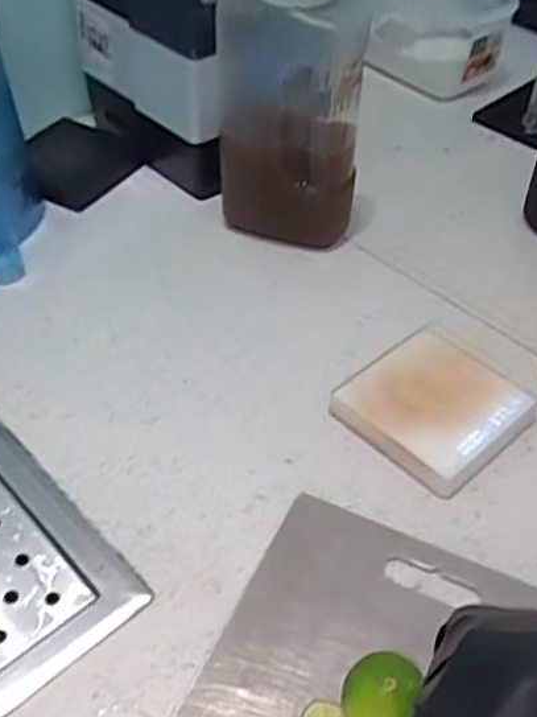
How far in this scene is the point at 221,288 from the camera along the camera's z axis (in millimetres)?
717

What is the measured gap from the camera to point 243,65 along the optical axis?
68.1cm

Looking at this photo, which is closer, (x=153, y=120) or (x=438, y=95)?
(x=153, y=120)

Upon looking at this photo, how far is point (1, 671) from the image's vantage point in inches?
19.21

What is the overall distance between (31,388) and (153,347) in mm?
107

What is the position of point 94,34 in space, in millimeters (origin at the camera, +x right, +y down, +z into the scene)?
(-182, -337, 829)

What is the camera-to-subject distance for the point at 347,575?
538 millimetres

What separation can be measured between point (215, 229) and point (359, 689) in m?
0.48

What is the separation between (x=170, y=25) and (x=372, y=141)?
262 mm

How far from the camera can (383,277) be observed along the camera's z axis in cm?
74.6

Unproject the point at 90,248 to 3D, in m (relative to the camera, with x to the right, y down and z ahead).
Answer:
(-0.171, -0.105, 0.756)

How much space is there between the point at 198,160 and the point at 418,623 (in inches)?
19.50

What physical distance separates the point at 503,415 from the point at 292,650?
0.24 metres

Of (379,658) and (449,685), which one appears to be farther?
(379,658)

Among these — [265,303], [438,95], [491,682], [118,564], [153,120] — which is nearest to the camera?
[491,682]

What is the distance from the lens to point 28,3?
86.7cm

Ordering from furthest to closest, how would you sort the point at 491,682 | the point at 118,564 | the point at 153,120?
1. the point at 153,120
2. the point at 118,564
3. the point at 491,682

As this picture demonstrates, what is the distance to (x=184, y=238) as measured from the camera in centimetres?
77.1

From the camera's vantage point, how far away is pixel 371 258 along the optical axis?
0.76 meters

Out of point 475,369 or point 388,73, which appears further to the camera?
point 388,73

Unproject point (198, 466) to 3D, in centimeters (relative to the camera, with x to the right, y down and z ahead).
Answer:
(-5.3, 8.2, 59.5)

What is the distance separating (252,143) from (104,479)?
12.96 inches

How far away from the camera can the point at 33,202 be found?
2.601 ft
